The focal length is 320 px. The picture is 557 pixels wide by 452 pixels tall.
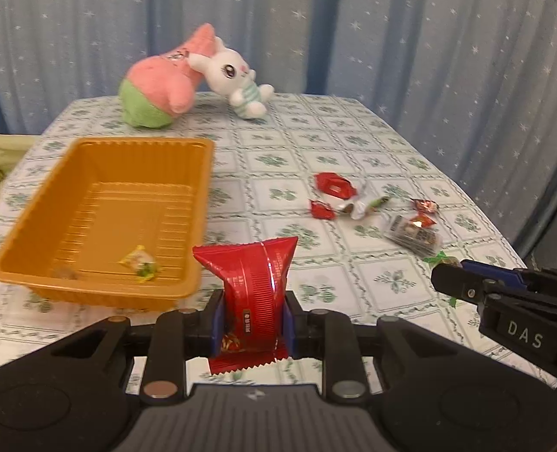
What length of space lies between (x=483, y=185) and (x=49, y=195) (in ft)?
4.600

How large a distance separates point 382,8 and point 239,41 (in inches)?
16.48

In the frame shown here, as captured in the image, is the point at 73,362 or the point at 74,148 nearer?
the point at 73,362

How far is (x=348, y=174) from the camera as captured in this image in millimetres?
523

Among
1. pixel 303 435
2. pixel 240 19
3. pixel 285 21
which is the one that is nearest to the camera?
pixel 303 435

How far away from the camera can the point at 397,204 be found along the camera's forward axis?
1.594 feet

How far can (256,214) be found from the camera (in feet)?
1.385

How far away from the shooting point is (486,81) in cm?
76.9

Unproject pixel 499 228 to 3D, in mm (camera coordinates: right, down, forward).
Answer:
(973, 17, 1166)

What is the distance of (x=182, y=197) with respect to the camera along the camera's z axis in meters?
0.426

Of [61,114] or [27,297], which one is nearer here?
[27,297]

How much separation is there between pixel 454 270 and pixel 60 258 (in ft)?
1.273

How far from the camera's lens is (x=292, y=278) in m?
0.349

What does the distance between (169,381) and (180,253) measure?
0.300 metres

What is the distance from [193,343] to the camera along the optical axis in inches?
3.61

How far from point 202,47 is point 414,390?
650 millimetres

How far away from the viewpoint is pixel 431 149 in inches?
38.63

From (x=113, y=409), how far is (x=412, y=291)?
1.183 ft

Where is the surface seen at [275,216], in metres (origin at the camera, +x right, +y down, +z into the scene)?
(-0.004, -0.012, 0.422)

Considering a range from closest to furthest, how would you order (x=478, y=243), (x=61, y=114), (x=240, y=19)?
(x=478, y=243)
(x=61, y=114)
(x=240, y=19)

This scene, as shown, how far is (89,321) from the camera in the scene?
0.265 metres

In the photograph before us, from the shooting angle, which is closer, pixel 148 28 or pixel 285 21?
pixel 285 21

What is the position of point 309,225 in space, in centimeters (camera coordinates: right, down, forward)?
(4.1, -0.1, 41.9)
